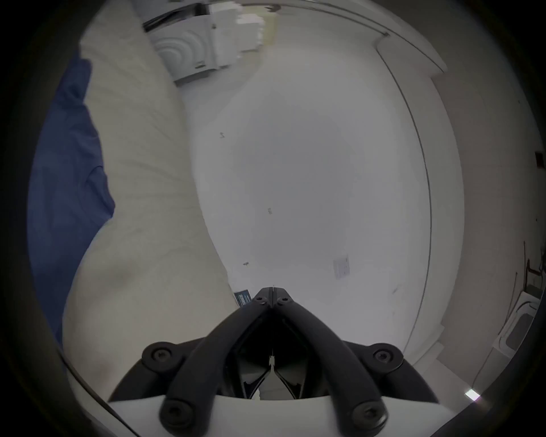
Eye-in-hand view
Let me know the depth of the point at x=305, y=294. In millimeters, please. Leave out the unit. 1302
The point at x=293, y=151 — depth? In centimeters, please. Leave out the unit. 116.3
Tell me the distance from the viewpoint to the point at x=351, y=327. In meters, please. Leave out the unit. 1.436
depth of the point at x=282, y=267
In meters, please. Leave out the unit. 1.243
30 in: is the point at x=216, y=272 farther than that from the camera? Yes
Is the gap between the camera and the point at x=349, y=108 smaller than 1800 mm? Yes
